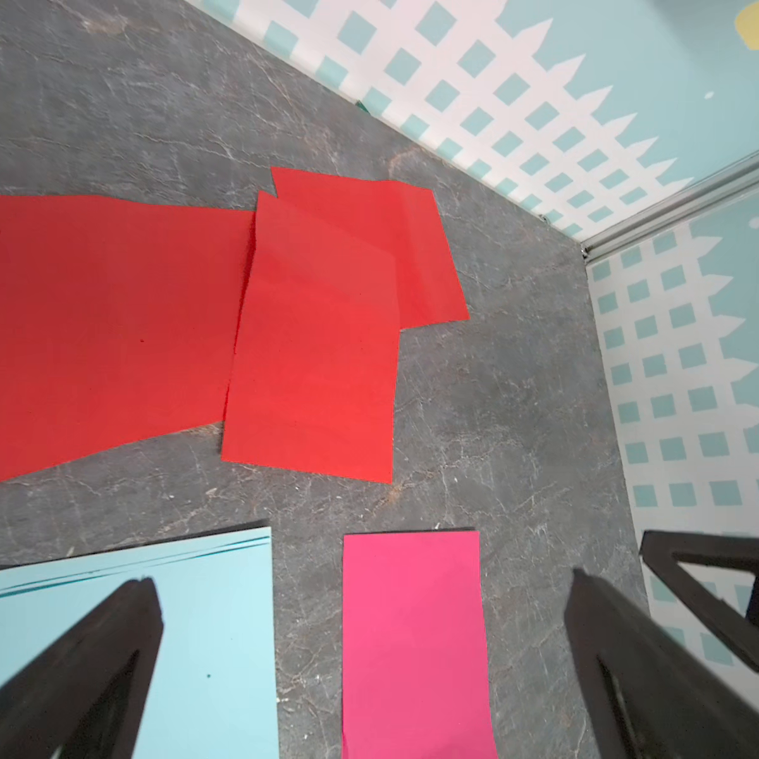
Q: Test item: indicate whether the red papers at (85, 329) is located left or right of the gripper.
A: left
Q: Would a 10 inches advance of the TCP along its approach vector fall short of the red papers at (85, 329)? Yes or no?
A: No
